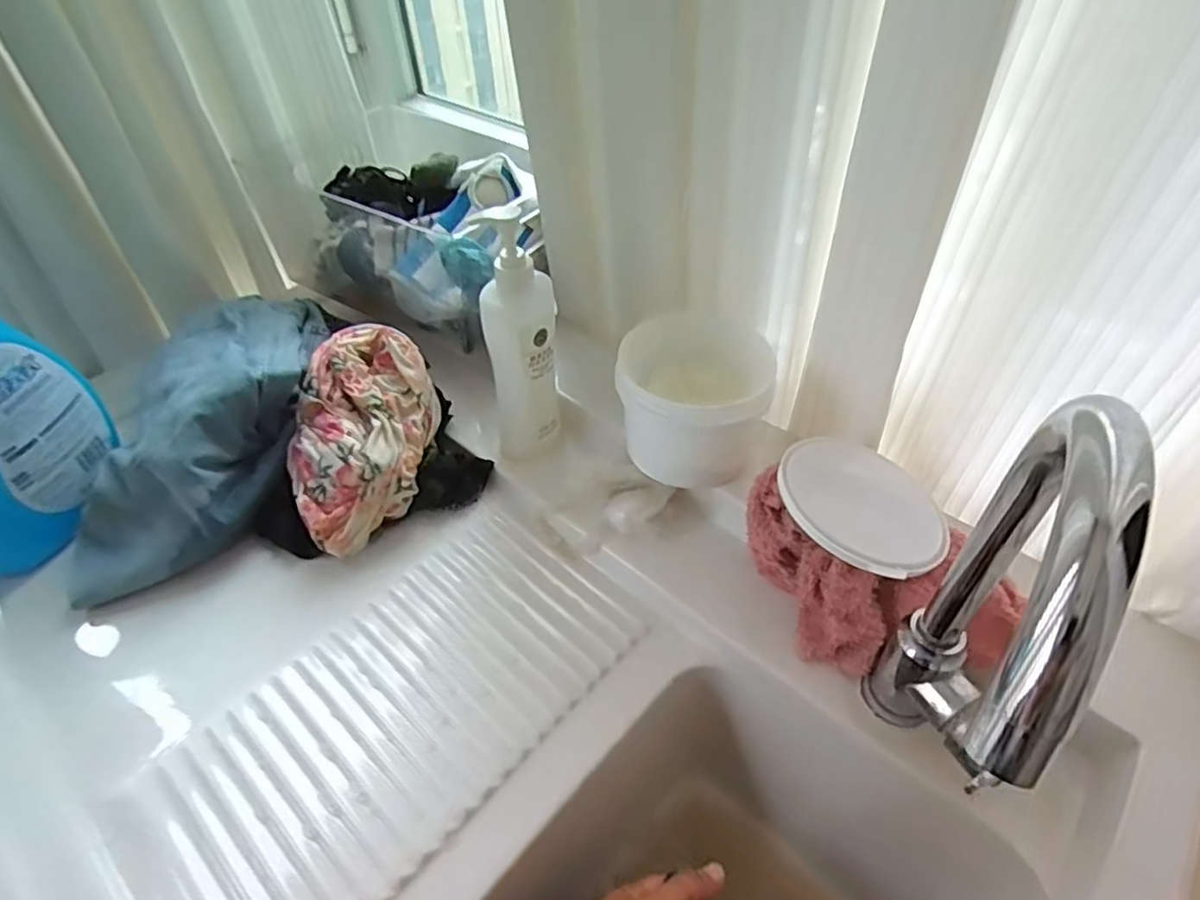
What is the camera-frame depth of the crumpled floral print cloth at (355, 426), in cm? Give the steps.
Edges: (395, 327), (330, 555)
True size across the line of sight ≈ 21.1 cm
Apparent size = √((395 − 330)² + (555 − 327)²) = 237 px
Focal length ≈ 660 px
Depth = focal length × true size / apparent size = 660 × 21.1 / 237 = 58.8 cm
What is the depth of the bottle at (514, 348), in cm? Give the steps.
Edges: (511, 208), (517, 458)
True size across the line of sight ≈ 20.9 cm
Apparent size = √((517 − 511)² + (458 − 208)²) = 250 px
Depth = focal length × true size / apparent size = 660 × 20.9 / 250 = 55.2 cm
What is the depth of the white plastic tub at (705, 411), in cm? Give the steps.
Edges: (695, 312), (695, 488)
True size across the line of sight ≈ 14.7 cm
Apparent size = 488 − 312 = 176 px
Depth = focal length × true size / apparent size = 660 × 14.7 / 176 = 55.1 cm
